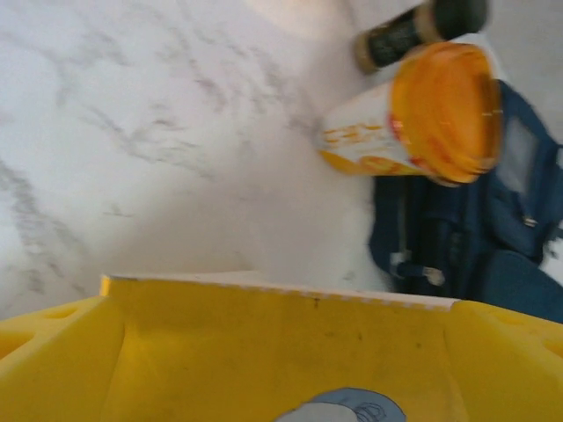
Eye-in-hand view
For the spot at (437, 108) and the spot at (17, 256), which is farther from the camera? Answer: the spot at (437, 108)
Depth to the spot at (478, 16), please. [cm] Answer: around 25.0 cm
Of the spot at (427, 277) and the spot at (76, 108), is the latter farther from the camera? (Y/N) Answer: N
